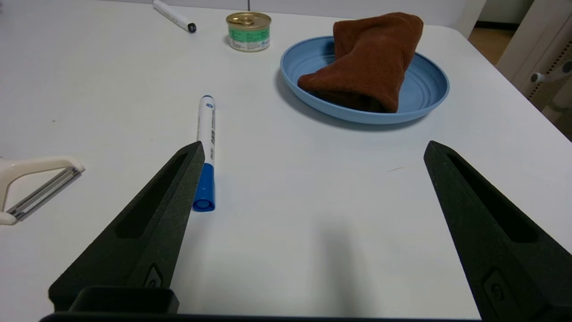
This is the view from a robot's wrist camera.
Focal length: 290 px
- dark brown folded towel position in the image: (366, 61)
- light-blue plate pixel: (429, 84)
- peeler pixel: (35, 183)
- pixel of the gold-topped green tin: (248, 31)
